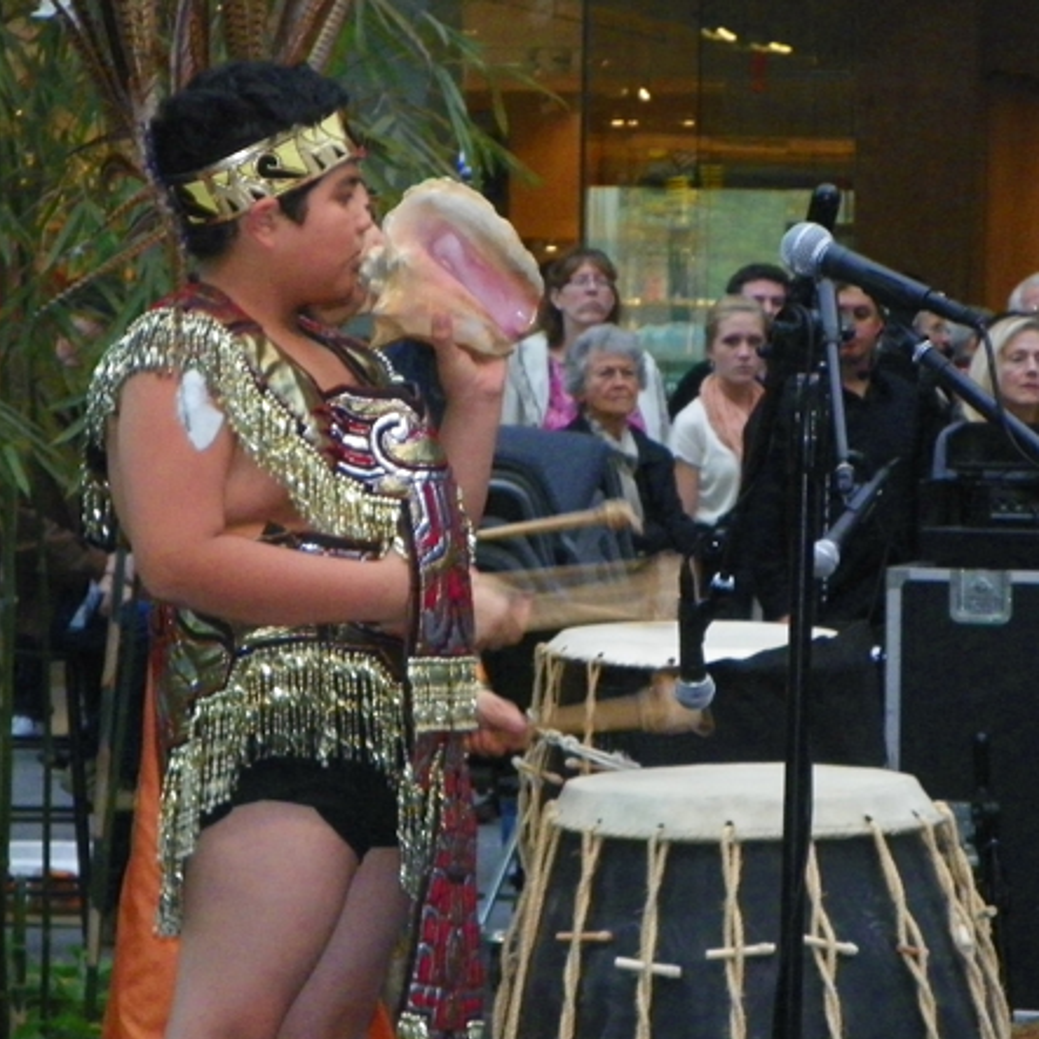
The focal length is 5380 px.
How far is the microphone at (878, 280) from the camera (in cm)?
600.4
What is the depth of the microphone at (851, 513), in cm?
701.6
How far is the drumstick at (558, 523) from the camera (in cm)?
641.8
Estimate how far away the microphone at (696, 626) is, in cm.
636.7
